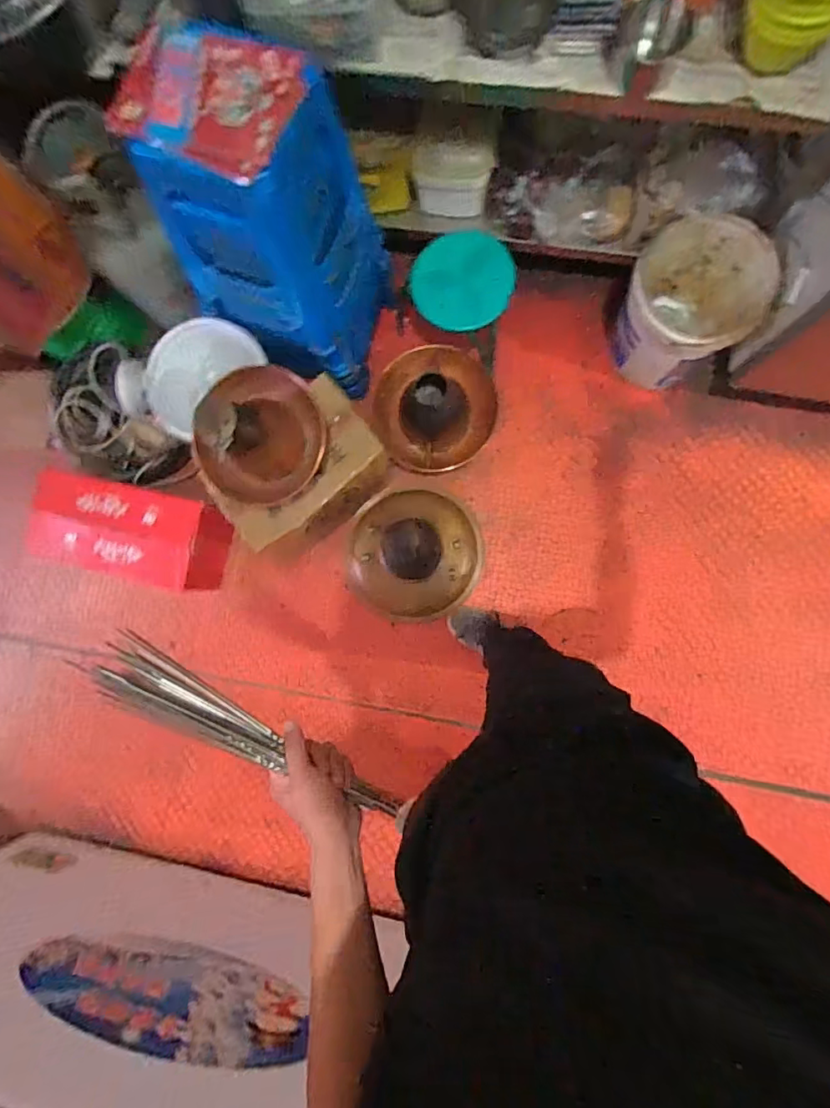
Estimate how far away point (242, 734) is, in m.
0.55
